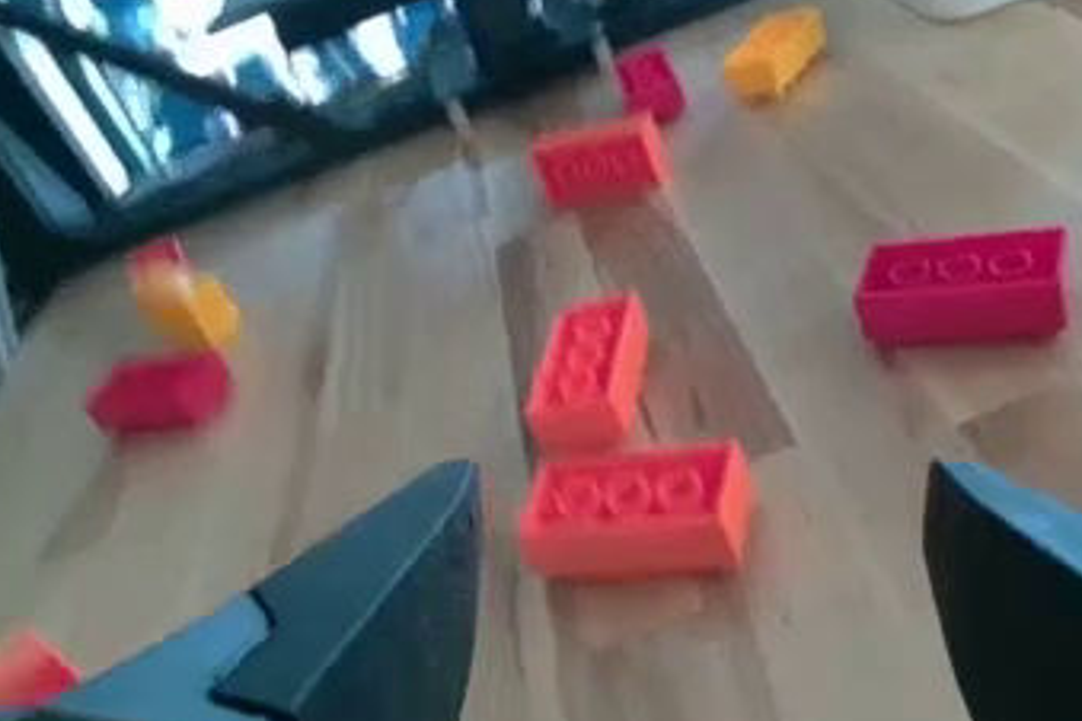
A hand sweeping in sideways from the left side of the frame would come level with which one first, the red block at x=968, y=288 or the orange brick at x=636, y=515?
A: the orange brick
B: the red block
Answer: A
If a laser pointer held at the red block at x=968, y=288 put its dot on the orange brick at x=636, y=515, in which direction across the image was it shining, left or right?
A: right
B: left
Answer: B
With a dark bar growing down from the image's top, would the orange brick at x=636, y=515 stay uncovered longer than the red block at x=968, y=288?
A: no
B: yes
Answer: B
